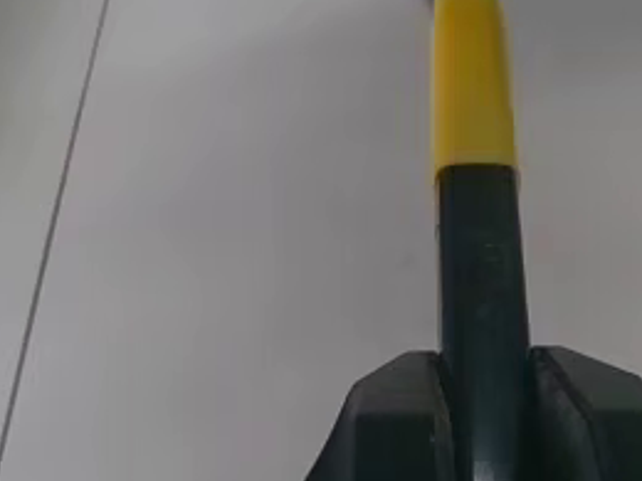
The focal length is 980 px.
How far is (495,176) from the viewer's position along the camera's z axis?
106mm

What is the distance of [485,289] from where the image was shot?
0.097 metres

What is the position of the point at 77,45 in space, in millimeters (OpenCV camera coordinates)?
(-75, -61, 316)

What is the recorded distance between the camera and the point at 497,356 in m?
0.090

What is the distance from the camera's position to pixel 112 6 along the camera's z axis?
0.321 metres

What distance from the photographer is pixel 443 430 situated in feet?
0.244

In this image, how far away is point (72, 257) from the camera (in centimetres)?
25.7

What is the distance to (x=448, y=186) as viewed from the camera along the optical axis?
0.108 m

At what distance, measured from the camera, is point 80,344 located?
23.7 cm

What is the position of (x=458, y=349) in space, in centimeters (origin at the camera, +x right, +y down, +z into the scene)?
(1.3, 1.0, 9.3)

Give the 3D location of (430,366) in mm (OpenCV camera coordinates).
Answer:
(11, 12, 94)

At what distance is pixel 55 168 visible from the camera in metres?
0.283
